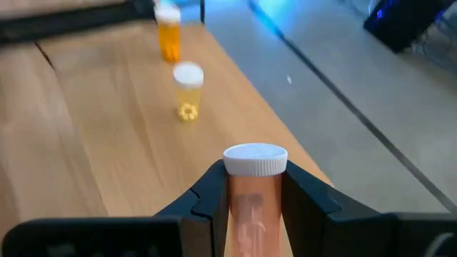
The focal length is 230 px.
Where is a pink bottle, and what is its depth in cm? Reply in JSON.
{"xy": [254, 203], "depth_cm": 8.8}
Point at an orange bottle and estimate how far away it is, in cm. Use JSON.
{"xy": [169, 35], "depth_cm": 26.0}
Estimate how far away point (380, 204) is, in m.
1.345
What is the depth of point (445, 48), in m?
2.380
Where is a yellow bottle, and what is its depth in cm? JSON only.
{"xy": [187, 91], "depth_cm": 20.3}
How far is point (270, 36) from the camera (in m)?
2.033
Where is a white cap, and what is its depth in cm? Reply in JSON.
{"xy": [255, 160], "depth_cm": 8.5}
